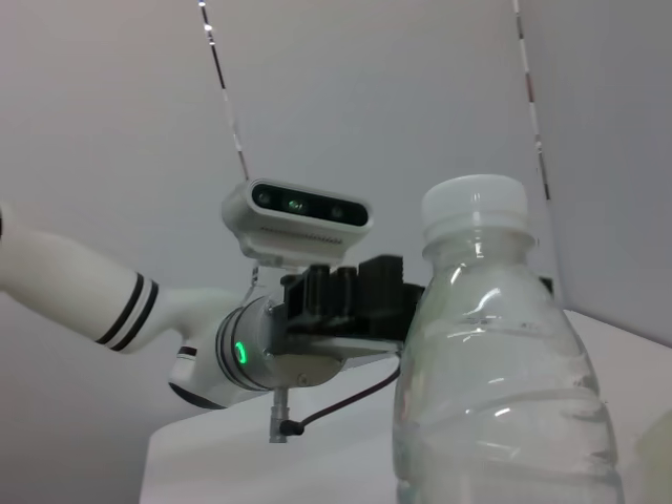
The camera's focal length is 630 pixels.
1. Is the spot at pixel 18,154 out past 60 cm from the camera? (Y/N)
Y
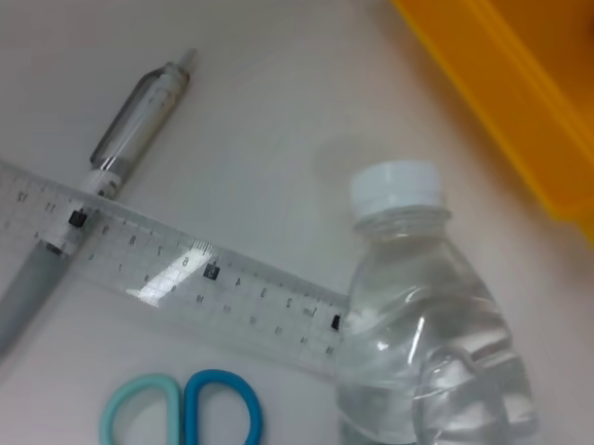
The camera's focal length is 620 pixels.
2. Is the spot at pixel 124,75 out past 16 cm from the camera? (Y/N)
Y
